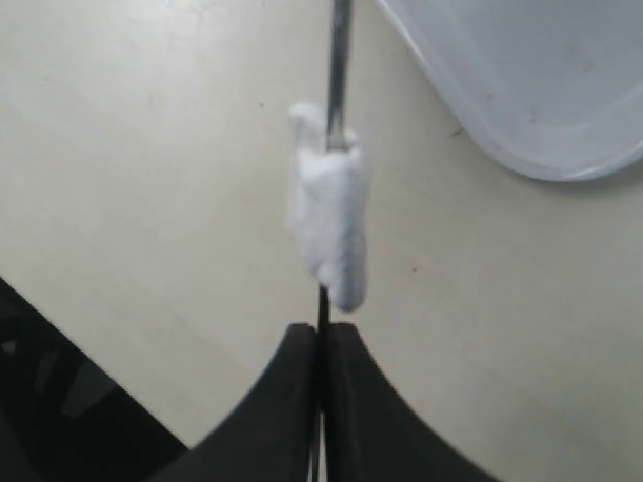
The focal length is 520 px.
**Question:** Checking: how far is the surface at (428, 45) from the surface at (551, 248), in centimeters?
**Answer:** 7.9

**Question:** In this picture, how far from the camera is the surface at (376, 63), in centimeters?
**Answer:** 18.6

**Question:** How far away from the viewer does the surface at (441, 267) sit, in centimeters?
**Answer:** 17.9

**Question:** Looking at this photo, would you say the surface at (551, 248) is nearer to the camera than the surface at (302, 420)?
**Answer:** No.

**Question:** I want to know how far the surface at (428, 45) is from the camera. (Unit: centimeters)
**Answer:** 17.6

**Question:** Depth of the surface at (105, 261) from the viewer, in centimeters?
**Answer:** 23.7

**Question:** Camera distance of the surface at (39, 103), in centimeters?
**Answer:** 25.2

